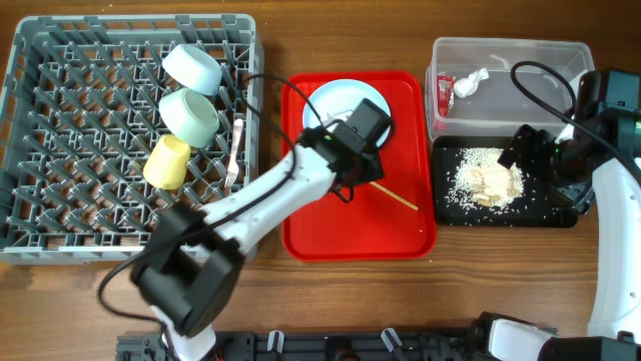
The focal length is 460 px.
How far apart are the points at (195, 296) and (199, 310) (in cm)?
1.4
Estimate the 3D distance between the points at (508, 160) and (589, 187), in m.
0.111
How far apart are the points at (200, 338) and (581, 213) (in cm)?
56.0
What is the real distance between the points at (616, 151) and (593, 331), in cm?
17.4
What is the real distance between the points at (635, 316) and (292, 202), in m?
0.341
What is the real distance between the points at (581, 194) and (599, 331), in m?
0.270
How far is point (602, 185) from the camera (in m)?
0.470
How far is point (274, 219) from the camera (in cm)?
50.3
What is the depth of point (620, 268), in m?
0.420
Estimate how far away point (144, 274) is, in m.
0.467
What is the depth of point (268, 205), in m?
0.493
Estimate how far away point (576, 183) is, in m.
0.588
